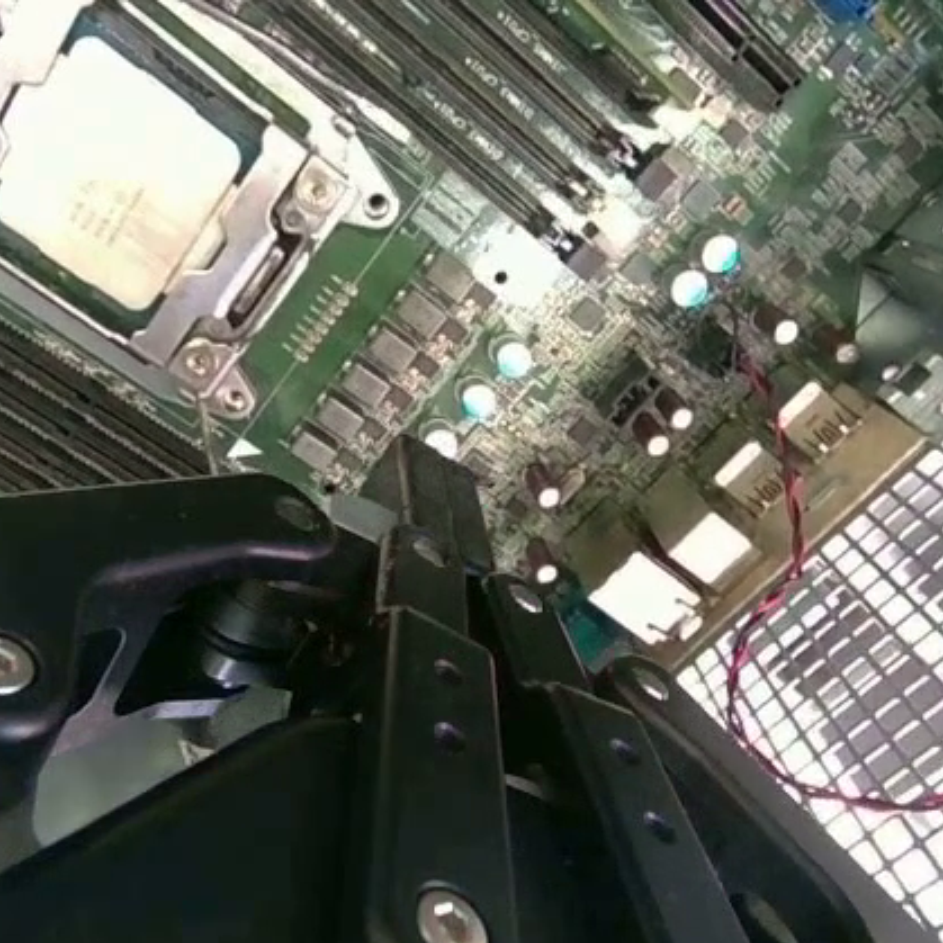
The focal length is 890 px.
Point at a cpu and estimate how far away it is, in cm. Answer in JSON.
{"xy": [120, 165], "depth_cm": 18.5}
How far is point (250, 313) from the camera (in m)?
0.205
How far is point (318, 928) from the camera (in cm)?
6.6
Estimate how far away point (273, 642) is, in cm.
11.1
